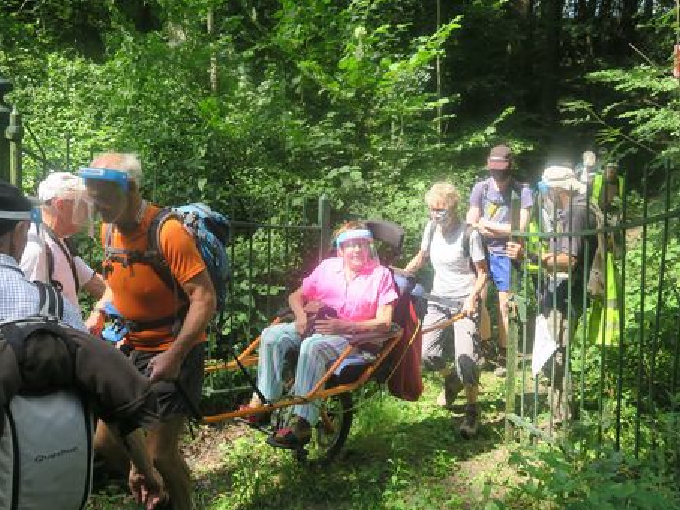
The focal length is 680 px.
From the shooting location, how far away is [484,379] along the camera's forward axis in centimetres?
656

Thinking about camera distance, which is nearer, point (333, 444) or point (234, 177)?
point (333, 444)

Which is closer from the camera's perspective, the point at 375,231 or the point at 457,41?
the point at 375,231

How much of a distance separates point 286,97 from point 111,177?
4.71 meters

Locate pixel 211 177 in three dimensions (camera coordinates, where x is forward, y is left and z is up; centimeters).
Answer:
(600, 114, 69)

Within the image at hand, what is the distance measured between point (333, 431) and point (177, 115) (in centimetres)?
325

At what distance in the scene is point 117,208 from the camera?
10.3 feet

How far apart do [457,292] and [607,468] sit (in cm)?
269

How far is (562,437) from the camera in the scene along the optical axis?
12.5 feet

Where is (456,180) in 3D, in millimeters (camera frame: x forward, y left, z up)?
(8646, -1476, 957)

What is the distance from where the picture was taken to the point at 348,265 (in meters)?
4.80

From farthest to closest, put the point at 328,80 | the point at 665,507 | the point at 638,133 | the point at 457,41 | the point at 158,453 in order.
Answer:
the point at 457,41, the point at 328,80, the point at 638,133, the point at 158,453, the point at 665,507

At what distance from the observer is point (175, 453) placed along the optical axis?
11.4 ft

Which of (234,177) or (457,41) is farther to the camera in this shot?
(457,41)

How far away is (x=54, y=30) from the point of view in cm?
1075

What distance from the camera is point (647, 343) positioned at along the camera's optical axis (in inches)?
193

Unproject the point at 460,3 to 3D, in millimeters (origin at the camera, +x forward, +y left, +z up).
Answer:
(13993, -2504, 5234)

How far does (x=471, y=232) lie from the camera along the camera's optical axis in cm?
541

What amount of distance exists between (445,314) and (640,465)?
2.65 m

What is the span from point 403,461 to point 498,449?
82 centimetres

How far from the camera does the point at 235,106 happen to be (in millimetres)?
6516

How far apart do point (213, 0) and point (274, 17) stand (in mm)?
1043

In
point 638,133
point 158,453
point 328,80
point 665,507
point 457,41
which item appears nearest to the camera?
point 665,507
